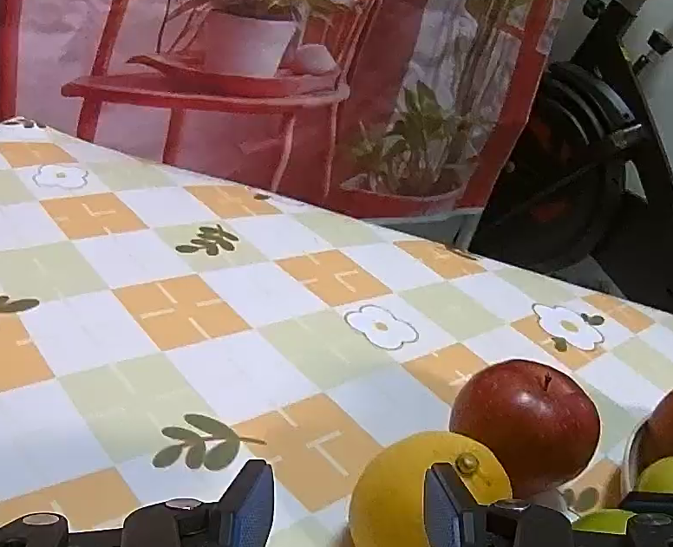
**Question:** How far is the red apple located at x=528, y=423 to the exercise bike located at x=653, y=255?
1: 36.5 centimetres 2: 118.1 centimetres 3: 65.7 centimetres
**Answer:** 2

**Question:** From the camera, how far is the red apple located at x=528, y=423?
1: 11.2 centimetres 2: 16.5 centimetres 3: 7.6 centimetres 4: 24.4 centimetres
**Answer:** 4

**Question:** What is the depth value of the exercise bike located at x=653, y=255?
1: 126.0 centimetres 2: 58.3 centimetres 3: 27.0 centimetres 4: 12.5 centimetres
**Answer:** 1

**Question:** What's the distance from my viewpoint to the tablecloth located at x=12, y=345?
1: 48.5 centimetres 2: 87.1 centimetres 3: 156.4 centimetres 4: 27.0 centimetres
**Answer:** 4

**Question:** In the actual world, the tablecloth located at x=12, y=345 is how far from the yellow citrus located at x=402, y=518?
1: 6.5 centimetres 2: 19.1 centimetres 3: 3.8 centimetres 4: 11.1 centimetres
**Answer:** 2

**Question:** Quick one: depth of the spot at pixel x=109, y=161?
1: 47.0 centimetres 2: 24.7 centimetres
**Answer:** 1

**Question:** Guess how far the yellow citrus located at x=402, y=518 is from the lens.
1: 37.9 centimetres 2: 10.0 centimetres 3: 19.5 centimetres
**Answer:** 3

